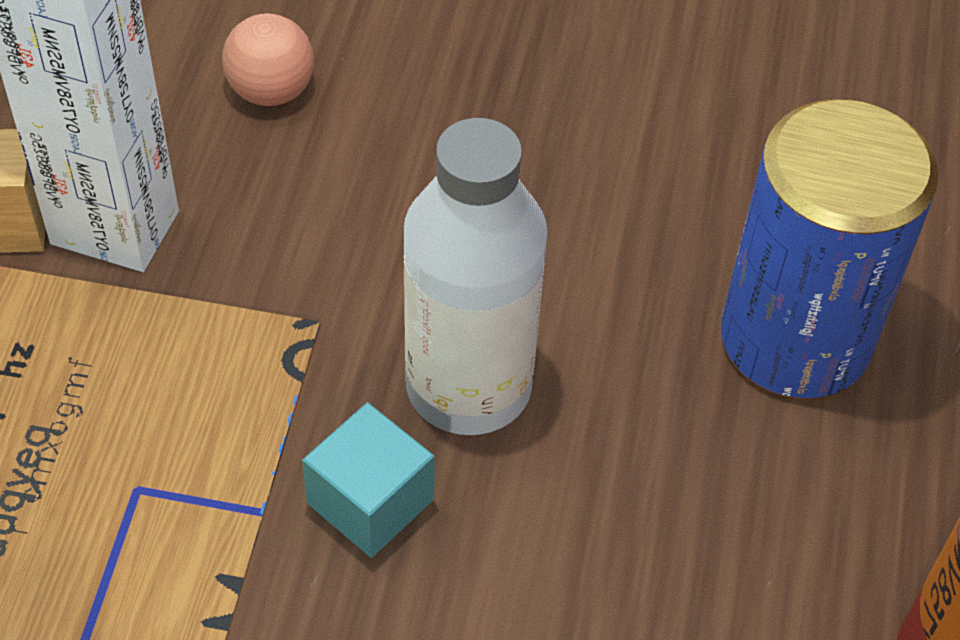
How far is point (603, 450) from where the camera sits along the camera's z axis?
0.708 m

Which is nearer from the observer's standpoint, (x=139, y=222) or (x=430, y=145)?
(x=139, y=222)

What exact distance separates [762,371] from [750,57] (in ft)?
0.646

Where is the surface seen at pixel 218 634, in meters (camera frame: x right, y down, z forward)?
(-0.100, 0.120, 0.653)

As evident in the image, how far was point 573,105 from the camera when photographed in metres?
0.818

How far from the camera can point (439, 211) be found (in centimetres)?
61.7

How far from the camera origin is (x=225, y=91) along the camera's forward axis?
81.7 cm

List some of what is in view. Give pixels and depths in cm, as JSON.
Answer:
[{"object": "bottle", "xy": [473, 283], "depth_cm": 62.4}, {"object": "cube", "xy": [369, 479], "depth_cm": 65.5}]

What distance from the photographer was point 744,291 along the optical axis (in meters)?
0.694

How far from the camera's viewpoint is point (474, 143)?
60.5 centimetres

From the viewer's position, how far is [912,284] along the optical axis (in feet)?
2.501

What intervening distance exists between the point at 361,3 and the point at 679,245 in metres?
0.211

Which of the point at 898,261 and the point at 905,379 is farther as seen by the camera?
the point at 905,379

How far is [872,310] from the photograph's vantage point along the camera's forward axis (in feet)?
2.215

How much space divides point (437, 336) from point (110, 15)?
0.173m

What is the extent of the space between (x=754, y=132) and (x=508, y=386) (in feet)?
0.679

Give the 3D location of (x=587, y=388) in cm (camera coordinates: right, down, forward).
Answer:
(4.6, 2.9, 72.5)

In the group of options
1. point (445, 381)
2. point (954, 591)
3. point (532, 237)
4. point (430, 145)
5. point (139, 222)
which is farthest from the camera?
point (430, 145)
